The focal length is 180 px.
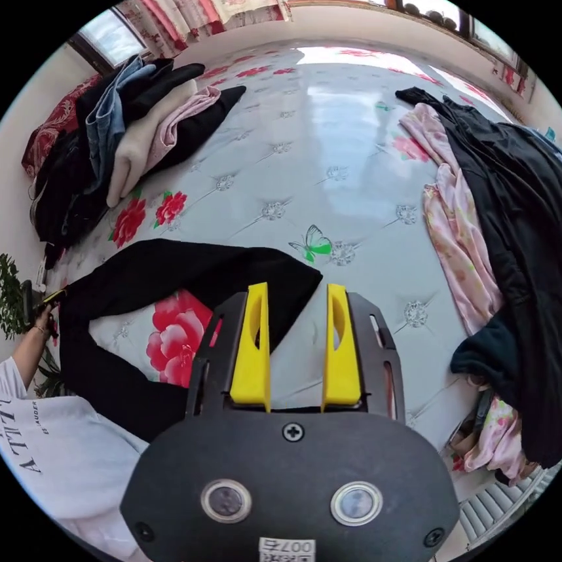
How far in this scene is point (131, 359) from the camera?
0.862 ft

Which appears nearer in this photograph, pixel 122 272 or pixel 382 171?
pixel 382 171

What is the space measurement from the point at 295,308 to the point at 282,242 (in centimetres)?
9.0

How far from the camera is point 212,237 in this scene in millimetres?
273

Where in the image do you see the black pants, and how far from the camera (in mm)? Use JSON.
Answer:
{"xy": [168, 267], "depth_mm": 275}

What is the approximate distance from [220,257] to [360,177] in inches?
9.61

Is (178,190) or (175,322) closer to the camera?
(175,322)

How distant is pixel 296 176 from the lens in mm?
268

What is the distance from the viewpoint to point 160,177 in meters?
0.364

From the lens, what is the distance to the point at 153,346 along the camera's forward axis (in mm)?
255

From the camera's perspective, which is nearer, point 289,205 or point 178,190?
point 289,205

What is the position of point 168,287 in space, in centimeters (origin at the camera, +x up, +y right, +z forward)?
(-0.9, -18.4, 26.7)

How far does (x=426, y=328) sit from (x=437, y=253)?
0.336ft

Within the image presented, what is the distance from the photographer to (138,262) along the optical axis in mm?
297

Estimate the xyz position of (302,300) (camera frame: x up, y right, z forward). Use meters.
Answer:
(-0.023, 0.026, 0.219)

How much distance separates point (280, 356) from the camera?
0.209 meters

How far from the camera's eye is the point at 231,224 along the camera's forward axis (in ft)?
0.890

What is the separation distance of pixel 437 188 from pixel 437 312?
19.4 cm
